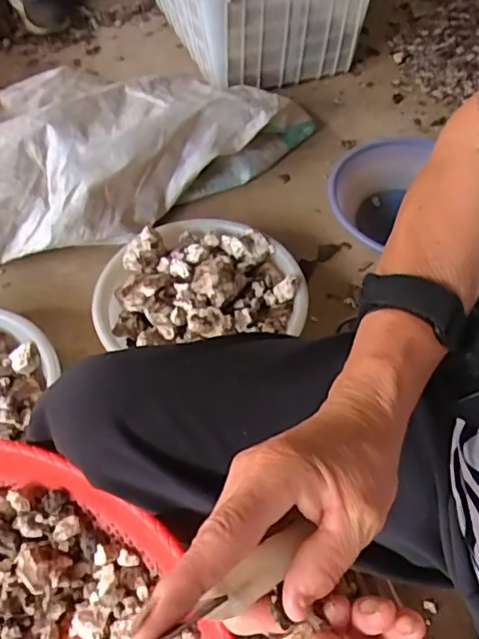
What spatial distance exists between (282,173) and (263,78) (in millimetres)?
253

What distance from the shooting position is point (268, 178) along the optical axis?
1116 mm

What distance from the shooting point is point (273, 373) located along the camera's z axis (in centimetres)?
38.8

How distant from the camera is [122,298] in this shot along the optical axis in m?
0.882

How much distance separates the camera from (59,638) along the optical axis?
0.424 m

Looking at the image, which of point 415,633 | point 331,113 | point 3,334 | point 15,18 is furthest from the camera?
point 15,18

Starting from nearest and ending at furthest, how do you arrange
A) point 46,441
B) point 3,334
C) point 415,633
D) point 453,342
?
point 415,633 < point 453,342 < point 46,441 < point 3,334

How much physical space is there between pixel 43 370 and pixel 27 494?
0.382 meters

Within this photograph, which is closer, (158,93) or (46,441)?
(46,441)

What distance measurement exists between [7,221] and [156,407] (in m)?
0.646

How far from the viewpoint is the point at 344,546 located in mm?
239

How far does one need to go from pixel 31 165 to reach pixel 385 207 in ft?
2.008

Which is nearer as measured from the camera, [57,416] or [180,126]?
[57,416]

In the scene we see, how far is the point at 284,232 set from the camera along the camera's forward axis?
1.026m

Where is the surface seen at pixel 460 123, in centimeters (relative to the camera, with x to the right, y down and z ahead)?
(13.4, -11.8, 33.7)

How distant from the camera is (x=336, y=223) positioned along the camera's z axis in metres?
1.043

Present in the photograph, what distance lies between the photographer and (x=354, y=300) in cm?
94.4

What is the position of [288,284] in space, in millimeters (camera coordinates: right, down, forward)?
(75, -52, 868)

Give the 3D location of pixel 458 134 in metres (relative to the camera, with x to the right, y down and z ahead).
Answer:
(0.132, -0.111, 0.335)

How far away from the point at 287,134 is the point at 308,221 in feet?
0.642

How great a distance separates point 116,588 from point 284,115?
843mm

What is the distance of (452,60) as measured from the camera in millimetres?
1300

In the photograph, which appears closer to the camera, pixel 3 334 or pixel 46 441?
pixel 46 441
